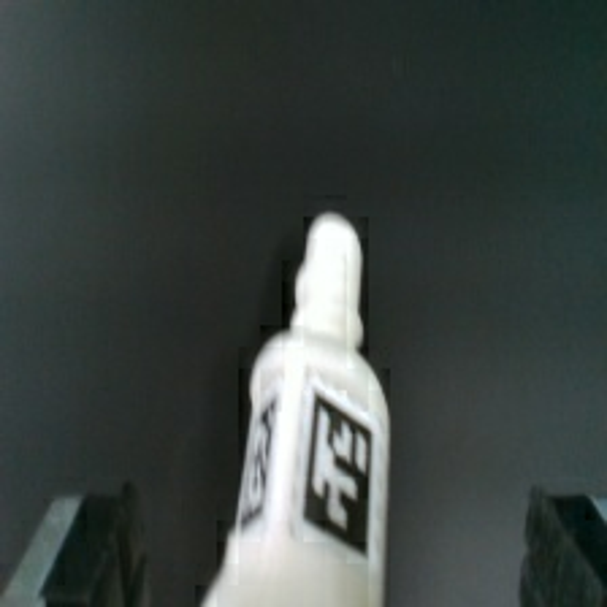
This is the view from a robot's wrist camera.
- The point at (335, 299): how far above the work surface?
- 3.0cm.
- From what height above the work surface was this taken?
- 15.8cm.
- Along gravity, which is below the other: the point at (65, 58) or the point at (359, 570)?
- The point at (65, 58).
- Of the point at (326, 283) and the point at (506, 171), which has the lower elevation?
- The point at (506, 171).
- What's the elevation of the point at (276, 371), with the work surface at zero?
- 3.4cm.
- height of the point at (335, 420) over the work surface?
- 4.0cm.
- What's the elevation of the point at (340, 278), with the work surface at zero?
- 2.8cm.
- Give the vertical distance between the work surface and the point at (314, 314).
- 3.1cm.
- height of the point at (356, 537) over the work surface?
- 4.2cm.
